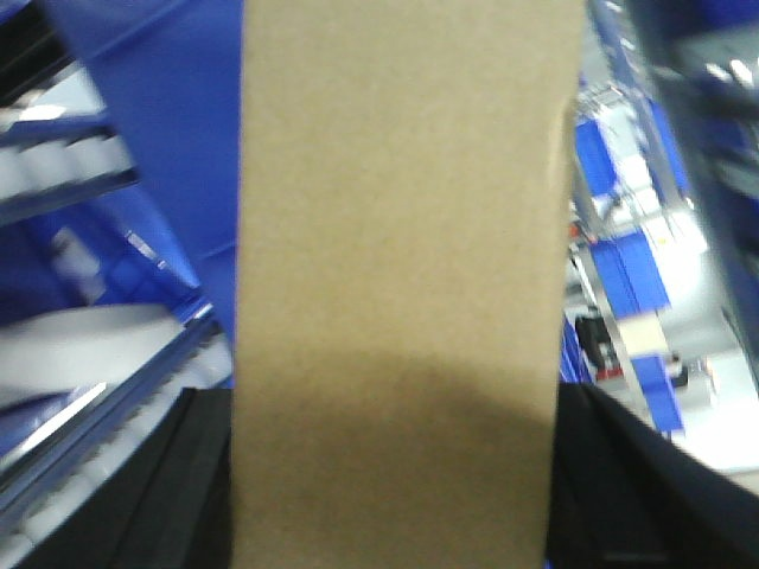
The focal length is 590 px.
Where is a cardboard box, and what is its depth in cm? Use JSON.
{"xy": [404, 273], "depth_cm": 8.7}
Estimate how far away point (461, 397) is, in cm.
8.7
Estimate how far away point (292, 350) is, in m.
0.09
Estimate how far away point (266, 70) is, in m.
0.09
